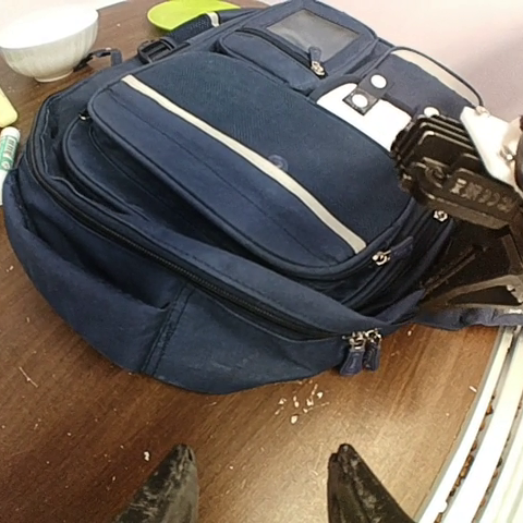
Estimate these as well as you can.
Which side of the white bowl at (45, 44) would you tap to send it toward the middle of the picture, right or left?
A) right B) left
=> B)
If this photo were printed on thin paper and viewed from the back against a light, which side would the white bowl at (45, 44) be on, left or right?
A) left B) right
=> B)
